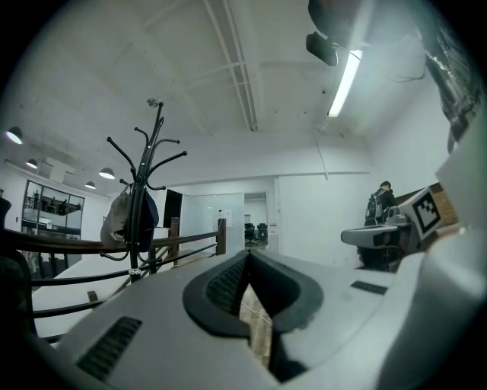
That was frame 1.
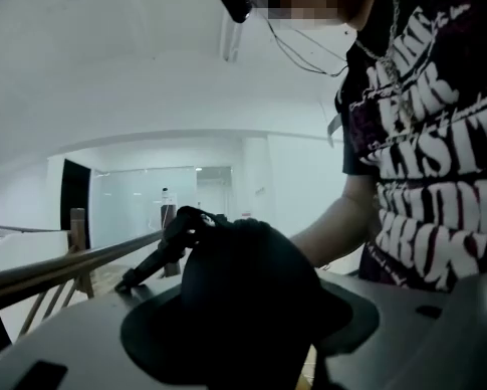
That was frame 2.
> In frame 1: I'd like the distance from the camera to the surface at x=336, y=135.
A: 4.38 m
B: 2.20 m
B
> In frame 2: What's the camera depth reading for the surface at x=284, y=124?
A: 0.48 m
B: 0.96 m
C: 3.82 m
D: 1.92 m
D
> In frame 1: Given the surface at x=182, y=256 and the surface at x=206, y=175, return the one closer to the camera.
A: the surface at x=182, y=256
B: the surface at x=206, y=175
A
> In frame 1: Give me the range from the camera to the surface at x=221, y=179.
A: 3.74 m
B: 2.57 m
B
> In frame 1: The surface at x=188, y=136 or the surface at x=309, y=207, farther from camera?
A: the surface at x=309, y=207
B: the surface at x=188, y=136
B
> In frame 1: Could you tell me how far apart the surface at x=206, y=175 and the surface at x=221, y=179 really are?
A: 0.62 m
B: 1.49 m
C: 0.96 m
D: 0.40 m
D
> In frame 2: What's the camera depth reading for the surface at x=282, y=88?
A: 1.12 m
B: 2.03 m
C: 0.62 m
B
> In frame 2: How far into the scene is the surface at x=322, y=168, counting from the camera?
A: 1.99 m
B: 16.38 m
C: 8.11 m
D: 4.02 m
A
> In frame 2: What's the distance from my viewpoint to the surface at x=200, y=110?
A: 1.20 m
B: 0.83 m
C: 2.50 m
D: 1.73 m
D
